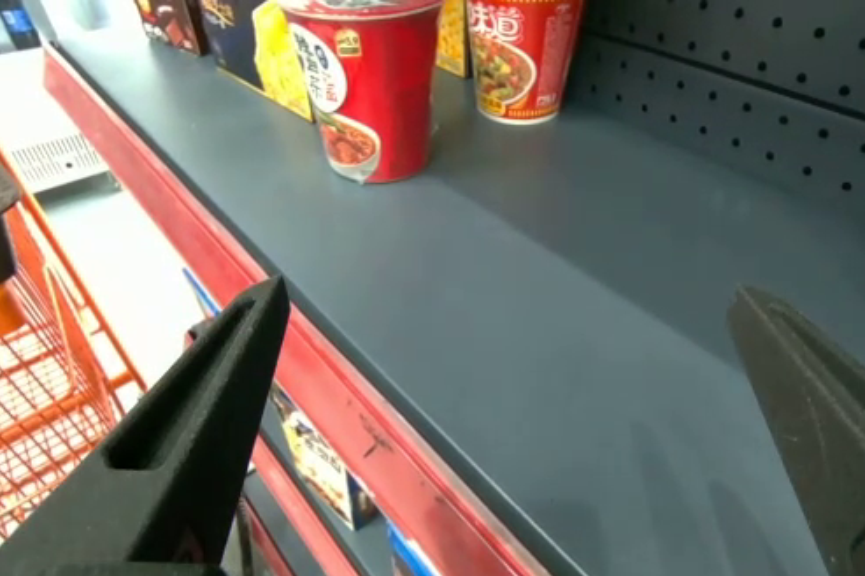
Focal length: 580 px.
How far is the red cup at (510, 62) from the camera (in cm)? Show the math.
Real span ≈ 6.9 cm
Edge pixels: (474, 62), (569, 62)
Apparent span = 569 - 474 = 95 px
Distance from the camera = focal length * real span / apparent span = 580 * 6.9 / 95 = 42.1 cm
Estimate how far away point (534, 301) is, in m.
0.271
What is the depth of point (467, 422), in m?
0.228
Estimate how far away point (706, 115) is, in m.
0.386
